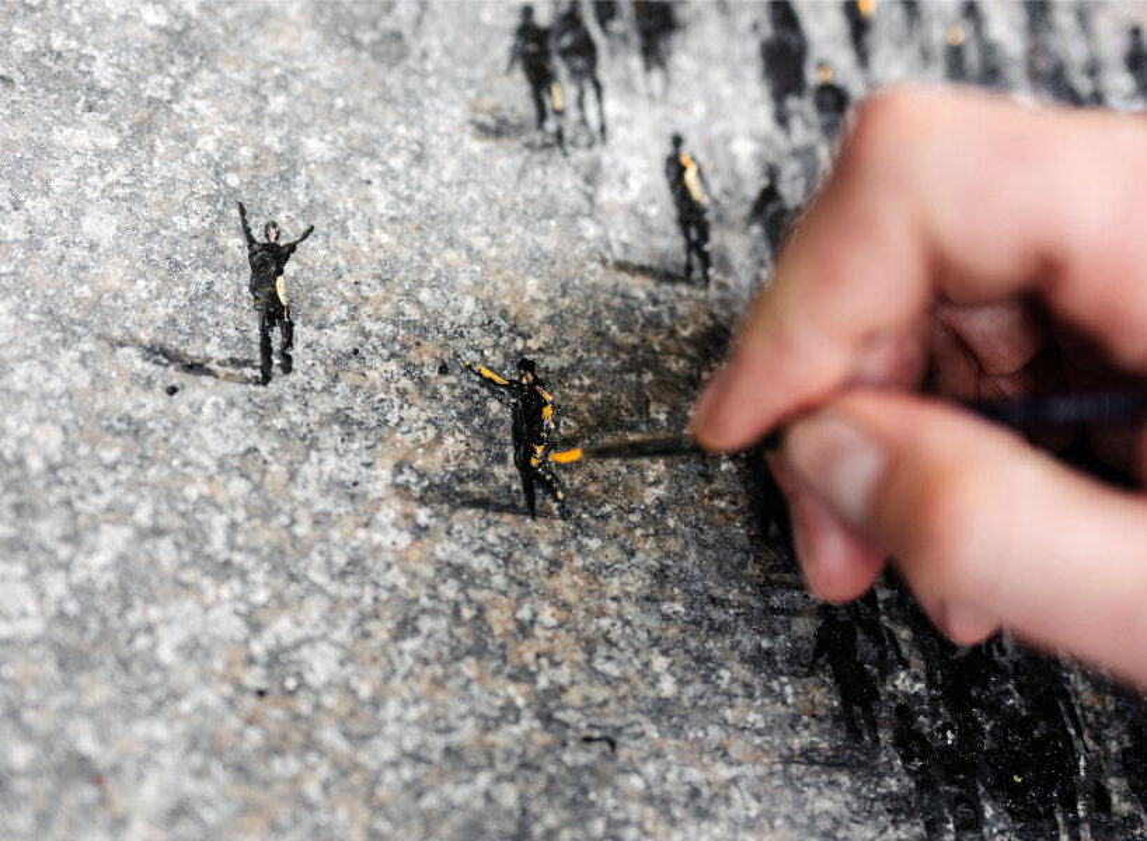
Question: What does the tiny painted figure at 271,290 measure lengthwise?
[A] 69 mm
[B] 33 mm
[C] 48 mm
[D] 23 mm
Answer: [D] 23 mm

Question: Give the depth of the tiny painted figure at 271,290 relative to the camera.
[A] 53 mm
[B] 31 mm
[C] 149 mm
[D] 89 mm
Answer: [C] 149 mm

